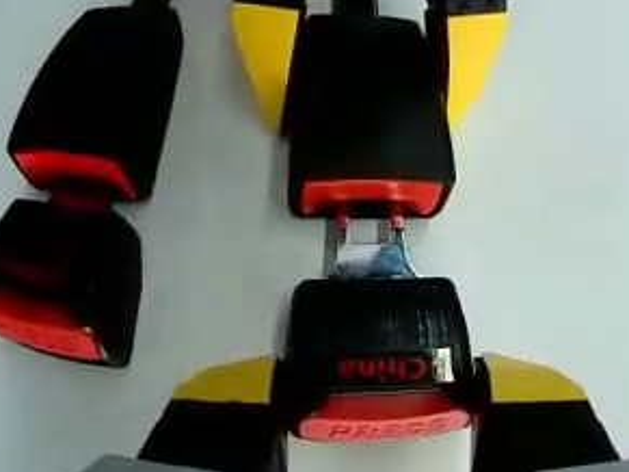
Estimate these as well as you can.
distance from camera to the surface at [290, 328] (inches): 4.9
depth reading for the surface at [18, 133] (inches): 4.9
nearer to lens (the surface at [504, 291] / the surface at [439, 280]): surface at [439, 280]
distance camera to the surface at [230, 356] (inches): 5.3
Euclidean the surface at [290, 328]–the surface at [504, 291] (inches): 2.9
greater camera distance (the surface at [483, 115], the surface at [16, 150]): surface at [483, 115]
